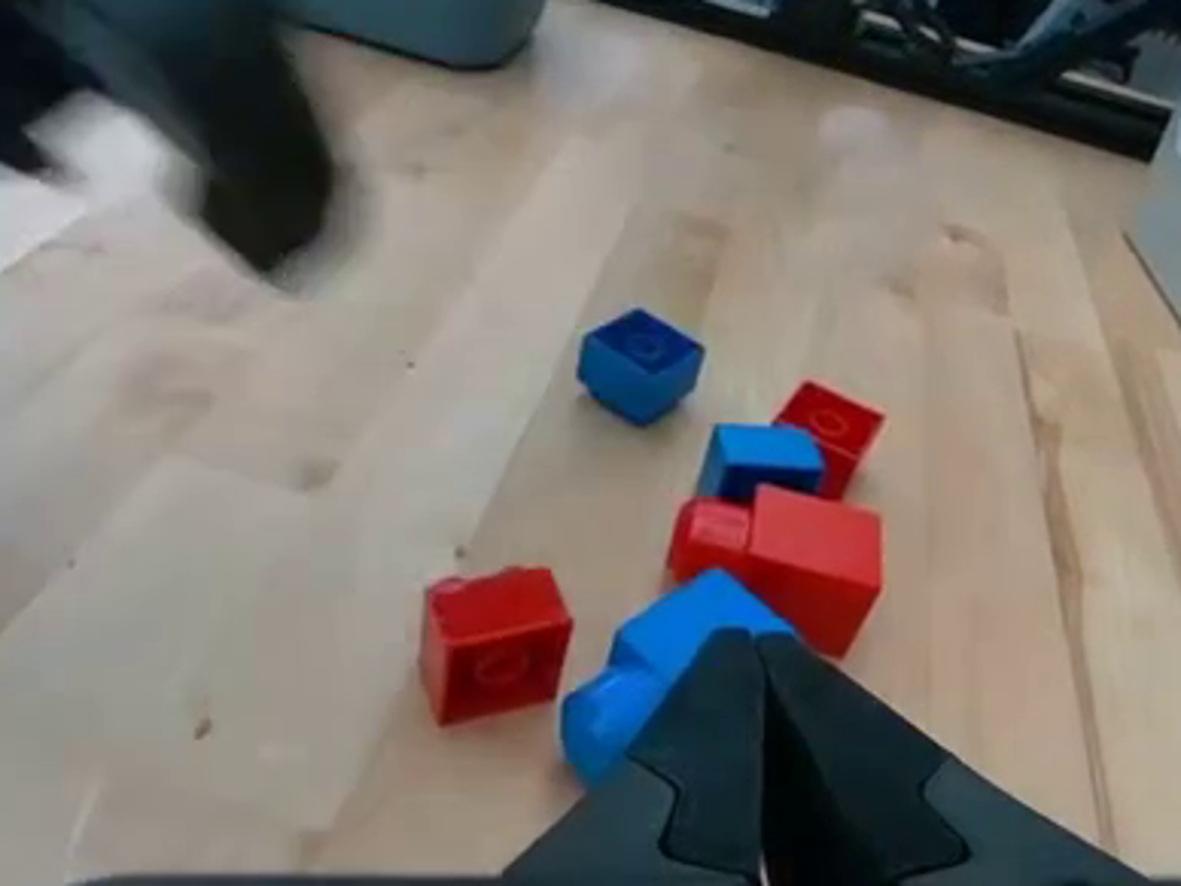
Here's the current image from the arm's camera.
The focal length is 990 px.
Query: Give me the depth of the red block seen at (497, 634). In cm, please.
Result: 23.0 centimeters
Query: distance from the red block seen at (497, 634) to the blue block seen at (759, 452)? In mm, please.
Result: 106 millimeters
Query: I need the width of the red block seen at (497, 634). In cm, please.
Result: 3.6 centimeters
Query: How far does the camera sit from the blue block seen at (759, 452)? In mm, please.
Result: 297 millimeters
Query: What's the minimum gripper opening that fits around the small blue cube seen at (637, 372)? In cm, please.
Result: 3.9 centimeters
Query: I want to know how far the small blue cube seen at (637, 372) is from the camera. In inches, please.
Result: 13.0 inches
